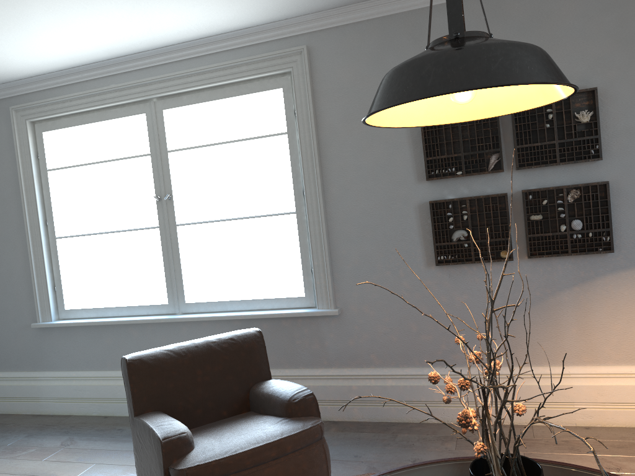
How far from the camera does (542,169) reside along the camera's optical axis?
330 cm

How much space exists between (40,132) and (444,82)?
13.9ft

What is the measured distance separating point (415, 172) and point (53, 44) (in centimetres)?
254

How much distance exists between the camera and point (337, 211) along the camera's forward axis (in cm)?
372

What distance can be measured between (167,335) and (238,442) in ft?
6.26

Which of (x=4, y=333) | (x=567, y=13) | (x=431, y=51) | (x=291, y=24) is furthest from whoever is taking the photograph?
(x=4, y=333)

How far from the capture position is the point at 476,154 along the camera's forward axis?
340 cm

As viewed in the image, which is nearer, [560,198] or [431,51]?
[431,51]

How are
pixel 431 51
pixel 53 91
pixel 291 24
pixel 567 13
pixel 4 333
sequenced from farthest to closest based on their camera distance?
pixel 4 333, pixel 53 91, pixel 291 24, pixel 567 13, pixel 431 51

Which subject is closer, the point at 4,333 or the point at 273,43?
the point at 273,43

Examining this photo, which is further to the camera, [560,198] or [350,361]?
[350,361]

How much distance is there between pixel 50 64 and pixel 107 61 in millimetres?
415

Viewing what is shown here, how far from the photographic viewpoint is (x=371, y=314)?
3.70 metres

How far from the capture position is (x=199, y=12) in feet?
11.0

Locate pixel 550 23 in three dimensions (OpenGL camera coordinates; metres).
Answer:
(1.37, 1.24, -3.23)

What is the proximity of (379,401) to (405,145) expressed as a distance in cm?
171

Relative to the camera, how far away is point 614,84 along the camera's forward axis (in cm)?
315

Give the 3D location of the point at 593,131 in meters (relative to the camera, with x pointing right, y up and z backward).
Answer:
(1.58, 0.59, -3.15)

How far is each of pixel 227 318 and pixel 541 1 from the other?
289 cm

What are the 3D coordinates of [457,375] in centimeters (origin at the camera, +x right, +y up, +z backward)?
(90, -91, -353)

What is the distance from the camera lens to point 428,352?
3.60m

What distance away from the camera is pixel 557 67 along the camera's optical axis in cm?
120

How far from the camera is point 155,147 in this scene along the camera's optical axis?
4.17 meters
